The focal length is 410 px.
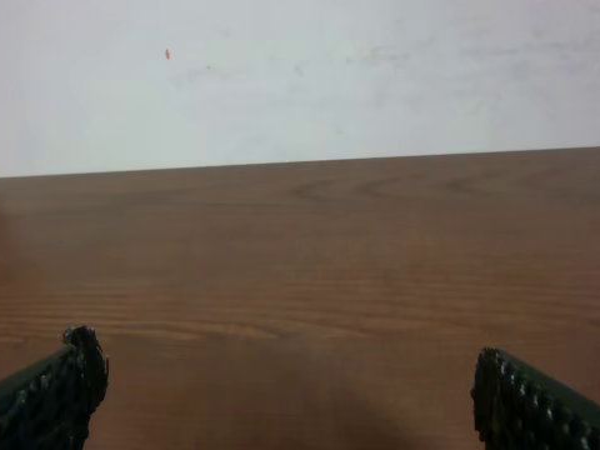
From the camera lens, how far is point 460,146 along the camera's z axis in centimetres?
60.0

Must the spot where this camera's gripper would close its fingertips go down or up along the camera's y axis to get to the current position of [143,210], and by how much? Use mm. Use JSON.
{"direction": "up", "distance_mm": 53}

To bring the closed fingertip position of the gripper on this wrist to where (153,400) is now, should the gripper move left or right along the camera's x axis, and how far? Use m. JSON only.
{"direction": "left", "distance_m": 0.098}

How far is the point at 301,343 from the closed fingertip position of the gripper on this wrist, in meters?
0.23

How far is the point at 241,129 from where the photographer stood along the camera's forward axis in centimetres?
59.9

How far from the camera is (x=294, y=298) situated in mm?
360

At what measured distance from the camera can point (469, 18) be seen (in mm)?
514

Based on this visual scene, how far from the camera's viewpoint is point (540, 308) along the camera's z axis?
1.087 feet

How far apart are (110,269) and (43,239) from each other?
0.433 feet

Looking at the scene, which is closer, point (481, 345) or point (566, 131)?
point (481, 345)

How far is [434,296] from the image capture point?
35.0 centimetres

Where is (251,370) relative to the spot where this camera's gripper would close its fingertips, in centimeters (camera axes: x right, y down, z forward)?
(-3.1, 7.2, 19.9)

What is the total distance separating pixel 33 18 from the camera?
531 mm

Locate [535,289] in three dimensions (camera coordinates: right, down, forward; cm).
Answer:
(20.1, 5.5, 35.1)

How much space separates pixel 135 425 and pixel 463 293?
274mm

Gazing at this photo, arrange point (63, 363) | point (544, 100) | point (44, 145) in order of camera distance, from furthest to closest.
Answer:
1. point (44, 145)
2. point (544, 100)
3. point (63, 363)

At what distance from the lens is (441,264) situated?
1.274 ft

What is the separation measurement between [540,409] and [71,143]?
2.277ft

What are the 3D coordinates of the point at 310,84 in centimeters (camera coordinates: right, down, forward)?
(1.4, -19.5, 56.2)

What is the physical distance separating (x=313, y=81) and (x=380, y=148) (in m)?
0.14

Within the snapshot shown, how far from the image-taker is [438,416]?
256 millimetres

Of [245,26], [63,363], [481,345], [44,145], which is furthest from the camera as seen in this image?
[44,145]

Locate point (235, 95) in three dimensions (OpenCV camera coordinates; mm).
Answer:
(-92, -184, 574)

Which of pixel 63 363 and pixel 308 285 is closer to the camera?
pixel 63 363

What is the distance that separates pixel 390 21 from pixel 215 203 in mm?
322

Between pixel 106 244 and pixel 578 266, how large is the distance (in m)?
0.48

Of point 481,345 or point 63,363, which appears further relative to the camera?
point 481,345
